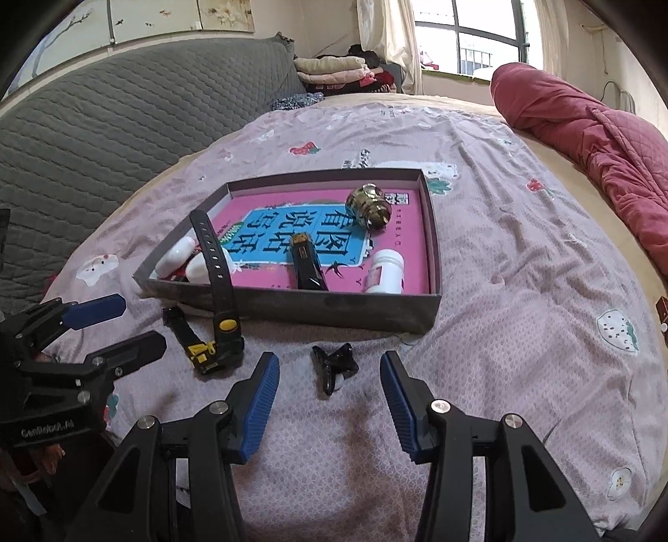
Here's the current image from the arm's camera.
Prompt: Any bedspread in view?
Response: Yep

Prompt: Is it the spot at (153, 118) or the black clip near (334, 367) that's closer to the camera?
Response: The black clip near (334, 367)

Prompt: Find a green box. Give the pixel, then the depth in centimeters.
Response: This image doesn't seem to have a green box in it.

